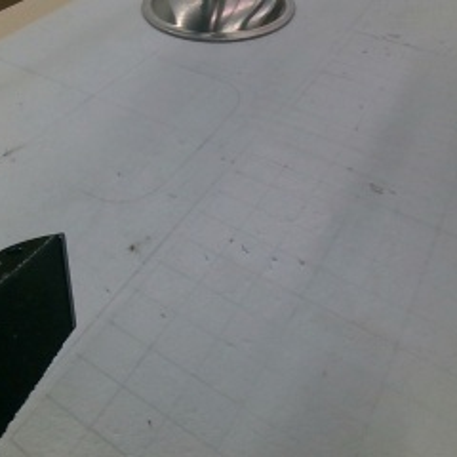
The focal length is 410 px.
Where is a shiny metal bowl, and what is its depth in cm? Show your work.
Pixel: (197, 19)
Endpoints: (147, 20), (290, 20)
Apparent size = 290 - 147 = 143 px
Real size ~ 13.3 cm
Distance from the camera = focal length * real size / apparent size = 410 * 13.3 / 143 = 38.1 cm
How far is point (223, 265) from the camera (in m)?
0.216
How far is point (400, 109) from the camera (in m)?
0.305
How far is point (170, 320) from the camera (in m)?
0.195
